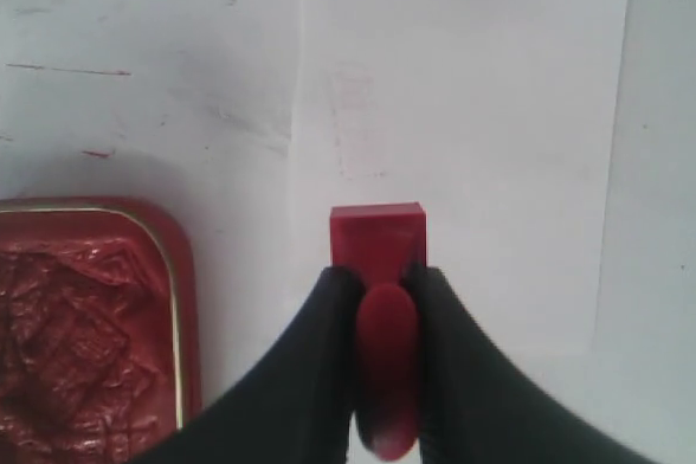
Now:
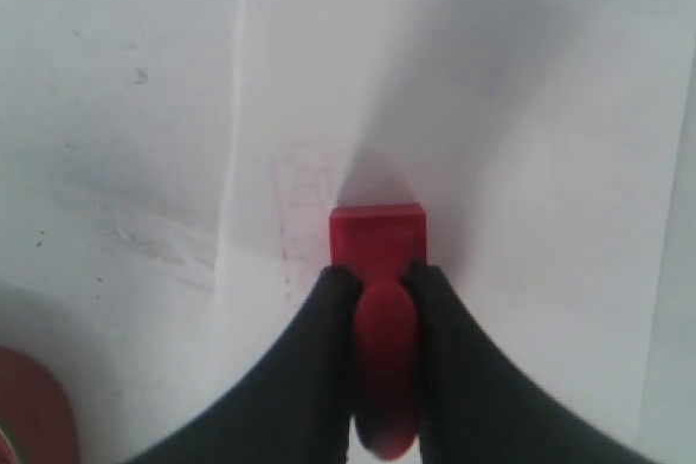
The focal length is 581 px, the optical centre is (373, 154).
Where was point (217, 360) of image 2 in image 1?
[289, 204]
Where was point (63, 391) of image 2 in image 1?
[186, 228]
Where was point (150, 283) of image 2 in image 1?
[243, 151]
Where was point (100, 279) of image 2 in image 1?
[209, 150]
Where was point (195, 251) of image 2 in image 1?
[273, 129]
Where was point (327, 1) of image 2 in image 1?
out of view
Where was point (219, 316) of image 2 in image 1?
[290, 174]
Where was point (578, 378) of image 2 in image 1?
[540, 209]
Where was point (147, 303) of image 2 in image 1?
[241, 166]
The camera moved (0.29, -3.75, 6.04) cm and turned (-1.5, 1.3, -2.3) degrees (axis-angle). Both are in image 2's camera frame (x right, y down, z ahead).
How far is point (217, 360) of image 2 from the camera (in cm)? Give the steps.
Match in image 1: (289, 204)
Lens distortion: small
With the camera's turn undone = (289, 204) rotated by (1.5, -1.3, 2.3) degrees = (274, 185)
Disparity in y = 185 - 360 = -175 px
Pixels from centre = 185 - 154 = 31 px
Depth = (focal length · move down - pixels from centre · move ahead) / disparity = (581 · (-3.75) - 31 · 6.04) / (-175) = (-2178.75 - 187.24) / (-175) = -2365.99 / (-175) = 13.5 cm
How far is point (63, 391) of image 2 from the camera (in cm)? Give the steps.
Match in image 1: (186, 228)
Lens distortion: small
With the camera's turn undone = (186, 228) rotated by (1.5, -1.3, 2.3) degrees = (169, 205)
Disparity in y = 205 - 391 = -186 px
Pixels from centre = 205 - 154 = 51 px
Depth = (focal length · move down - pixels from centre · move ahead) / disparity = (581 · (-3.75) - 51 · 6.04) / (-186) = (-2178.75 - 308.04) / (-186) = -2486.79 / (-186) = 13.4 cm
